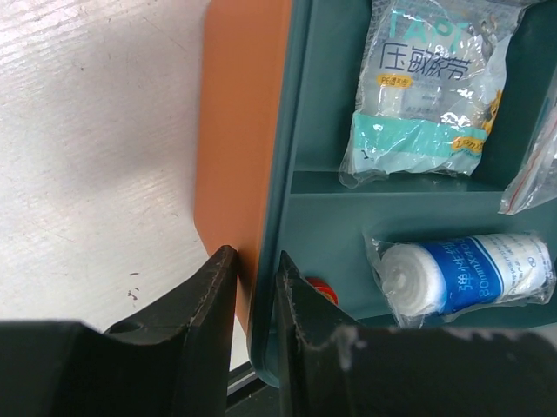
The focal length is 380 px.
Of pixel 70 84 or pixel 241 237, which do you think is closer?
pixel 241 237

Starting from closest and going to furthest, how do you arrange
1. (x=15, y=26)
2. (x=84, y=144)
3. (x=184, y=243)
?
(x=15, y=26), (x=84, y=144), (x=184, y=243)

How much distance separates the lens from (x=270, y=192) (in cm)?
11.5

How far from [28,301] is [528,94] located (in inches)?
11.82

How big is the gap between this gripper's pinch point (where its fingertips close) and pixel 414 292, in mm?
95

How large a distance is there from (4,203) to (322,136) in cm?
17.2

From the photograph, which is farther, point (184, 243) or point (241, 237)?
point (184, 243)

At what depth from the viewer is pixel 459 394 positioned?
0.098 feet

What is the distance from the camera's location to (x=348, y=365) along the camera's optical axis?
0.031 meters

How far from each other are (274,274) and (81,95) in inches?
5.77

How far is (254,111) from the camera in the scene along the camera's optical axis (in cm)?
12.5

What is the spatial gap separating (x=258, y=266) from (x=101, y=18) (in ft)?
0.492

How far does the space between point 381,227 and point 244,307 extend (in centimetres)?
12.1

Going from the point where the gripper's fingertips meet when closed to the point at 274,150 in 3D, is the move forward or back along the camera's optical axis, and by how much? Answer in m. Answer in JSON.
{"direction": "back", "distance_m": 0.038}

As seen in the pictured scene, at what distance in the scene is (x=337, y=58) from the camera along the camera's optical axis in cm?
19.0

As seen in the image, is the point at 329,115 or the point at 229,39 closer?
the point at 229,39

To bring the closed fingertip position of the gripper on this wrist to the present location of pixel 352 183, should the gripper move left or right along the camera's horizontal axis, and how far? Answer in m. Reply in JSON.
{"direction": "right", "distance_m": 0.045}

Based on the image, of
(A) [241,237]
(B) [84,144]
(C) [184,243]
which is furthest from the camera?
(C) [184,243]

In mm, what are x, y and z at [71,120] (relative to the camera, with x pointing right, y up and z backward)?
(-108, 46, -193)

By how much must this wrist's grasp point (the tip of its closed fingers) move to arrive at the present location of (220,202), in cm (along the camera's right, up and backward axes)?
(-1.7, 2.1, -2.3)

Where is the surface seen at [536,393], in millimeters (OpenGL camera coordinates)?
(21, -15, -30)

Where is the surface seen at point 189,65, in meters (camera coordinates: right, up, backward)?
(-0.049, 0.079, -0.207)

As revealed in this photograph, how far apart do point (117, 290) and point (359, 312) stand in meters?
0.157

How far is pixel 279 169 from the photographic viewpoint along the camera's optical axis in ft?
0.370

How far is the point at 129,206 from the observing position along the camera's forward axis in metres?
0.221

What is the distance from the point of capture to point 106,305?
239mm

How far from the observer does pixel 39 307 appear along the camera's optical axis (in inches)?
8.71
